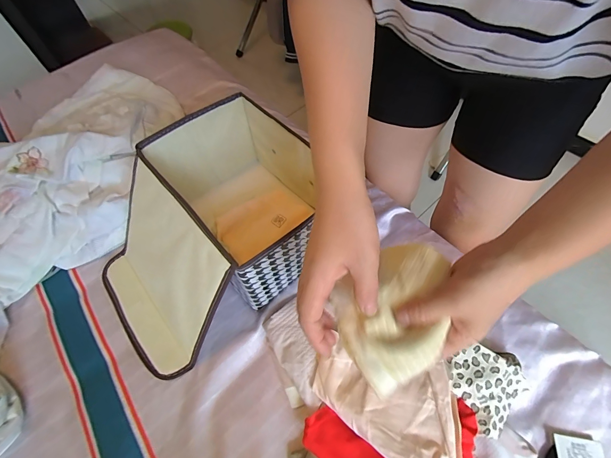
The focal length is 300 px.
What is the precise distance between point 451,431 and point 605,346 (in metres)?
0.936

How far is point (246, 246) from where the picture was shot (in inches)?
18.13

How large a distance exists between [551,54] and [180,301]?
46.9cm

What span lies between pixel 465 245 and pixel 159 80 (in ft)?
2.677

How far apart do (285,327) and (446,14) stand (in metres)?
0.392

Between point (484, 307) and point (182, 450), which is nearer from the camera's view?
point (484, 307)

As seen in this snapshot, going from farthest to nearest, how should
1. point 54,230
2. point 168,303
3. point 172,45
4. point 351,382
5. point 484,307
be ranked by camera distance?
point 172,45, point 54,230, point 168,303, point 351,382, point 484,307

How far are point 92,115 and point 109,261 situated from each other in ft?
1.138

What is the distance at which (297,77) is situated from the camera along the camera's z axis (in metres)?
1.723

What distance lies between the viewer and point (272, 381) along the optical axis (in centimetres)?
42.1

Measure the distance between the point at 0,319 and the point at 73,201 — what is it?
21.8cm

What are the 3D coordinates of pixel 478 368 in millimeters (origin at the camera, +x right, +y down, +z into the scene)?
(210, 170, 369)

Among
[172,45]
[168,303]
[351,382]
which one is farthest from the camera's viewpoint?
[172,45]

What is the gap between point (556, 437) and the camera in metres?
0.362

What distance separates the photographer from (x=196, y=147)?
506mm

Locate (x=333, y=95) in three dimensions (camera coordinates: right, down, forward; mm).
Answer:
(23, -112, 254)

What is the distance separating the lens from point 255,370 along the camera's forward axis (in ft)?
1.419

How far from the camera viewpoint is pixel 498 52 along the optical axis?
10.20 inches

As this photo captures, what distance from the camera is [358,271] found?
24.2cm

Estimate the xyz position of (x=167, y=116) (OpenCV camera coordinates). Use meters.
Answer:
(-0.296, -0.241, 0.651)

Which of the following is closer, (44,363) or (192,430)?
(192,430)

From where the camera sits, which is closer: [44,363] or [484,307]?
[484,307]

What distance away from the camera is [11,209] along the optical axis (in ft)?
1.642
